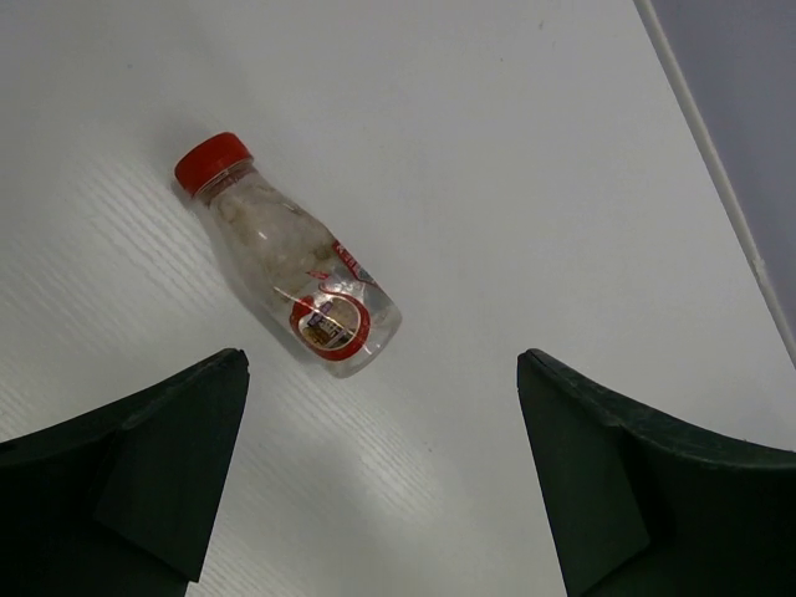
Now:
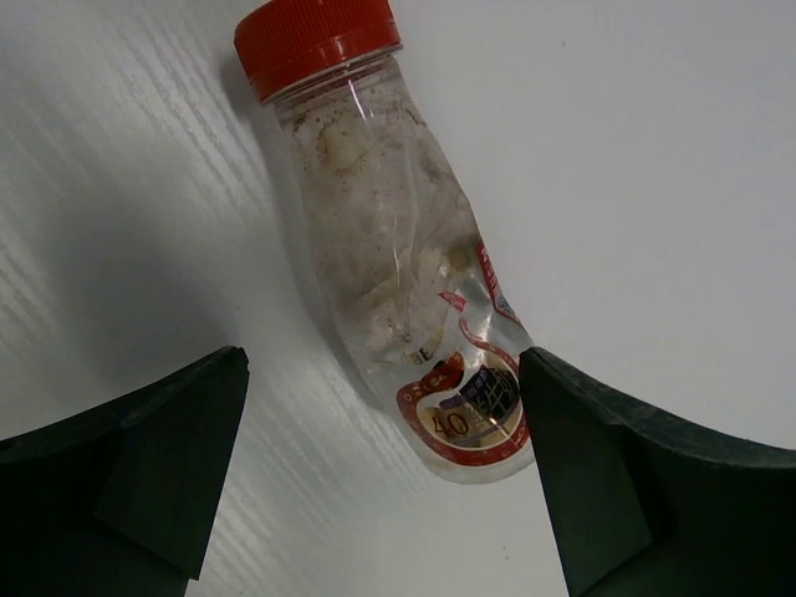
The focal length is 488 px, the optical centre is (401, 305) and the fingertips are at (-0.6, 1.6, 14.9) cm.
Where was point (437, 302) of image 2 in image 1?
[303, 276]
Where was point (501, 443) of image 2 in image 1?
[352, 340]
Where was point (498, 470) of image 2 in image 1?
[355, 358]
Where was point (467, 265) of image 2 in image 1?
[328, 256]
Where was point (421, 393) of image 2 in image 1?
[296, 320]
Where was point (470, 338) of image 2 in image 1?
[324, 290]
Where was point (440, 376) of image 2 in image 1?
[300, 307]
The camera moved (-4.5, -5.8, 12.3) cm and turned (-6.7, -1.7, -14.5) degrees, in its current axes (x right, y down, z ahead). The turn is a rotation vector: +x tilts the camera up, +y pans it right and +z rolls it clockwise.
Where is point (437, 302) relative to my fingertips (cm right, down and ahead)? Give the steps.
In image 1: (303, 276)
Lens distortion: small
Corrected for the turn = (303, 276) rotated by (6.7, 1.7, 14.5) degrees = (334, 197)
Disparity in y = 197 - 302 = -105 px
Pixels from centre = 197 - 305 = -108 px
Depth = (focal length × move down - pixels from centre × move ahead) / disparity = (488 × (-5.8) - (-108) × 12.3) / (-105) = (-2830.4 - (-1328.4)) / (-105) = -1502 / (-105) = 14.3 cm
Right of the camera = (x - centre x) × depth / focal length = (437 - 401) × 14.3 / 488 = 1.1 cm
Down from the camera = (y - centre y) × depth / focal length = (302 - 305) × 14.3 / 488 = -0.1 cm
From the fingertips = (right, down, depth) - fingertips = (1.1, -0.1, 14.3) - (-0.6, 1.6, 14.9) = (1.7, -1.7, -0.6) cm
Between the fingers? maybe
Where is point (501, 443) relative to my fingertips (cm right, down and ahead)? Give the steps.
In image 1: (352, 340)
Lens distortion: small
Corrected for the turn = (352, 340) rotated by (6.7, 1.7, 14.5) degrees = (366, 272)
Disparity in y = 272 - 443 = -171 px
Pixels from centre = 272 - 305 = -33 px
Depth = (focal length × move down - pixels from centre × move ahead) / disparity = (488 × (-5.8) - (-33) × 12.3) / (-171) = (-2830.4 - (-405.9)) / (-171) = -2424.5 / (-171) = 14.2 cm
Right of the camera = (x - centre x) × depth / focal length = (501 - 401) × 14.2 / 488 = 2.9 cm
Down from the camera = (y - centre y) × depth / focal length = (443 - 305) × 14.2 / 488 = 4.0 cm
From the fingertips = (right, down, depth) - fingertips = (2.9, 4.0, 14.2) - (-0.6, 1.6, 14.9) = (3.5, 2.4, -0.7) cm
Between the fingers? maybe
